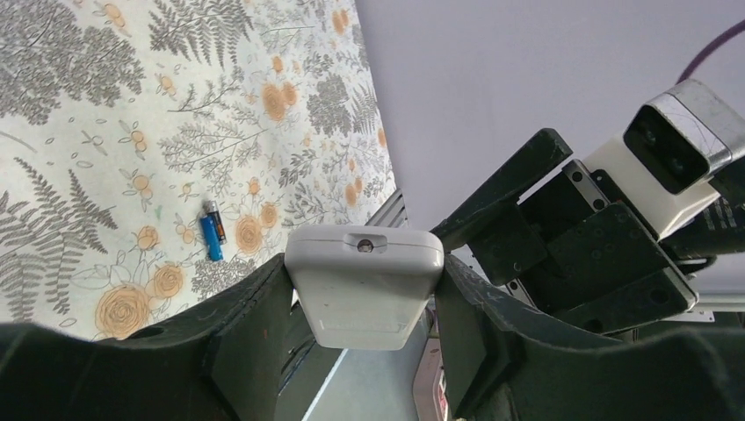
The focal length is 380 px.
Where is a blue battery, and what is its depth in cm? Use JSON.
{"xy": [208, 221], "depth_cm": 34.3}
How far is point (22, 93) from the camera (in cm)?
23.0
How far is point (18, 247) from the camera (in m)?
0.221
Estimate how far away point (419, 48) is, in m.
0.756
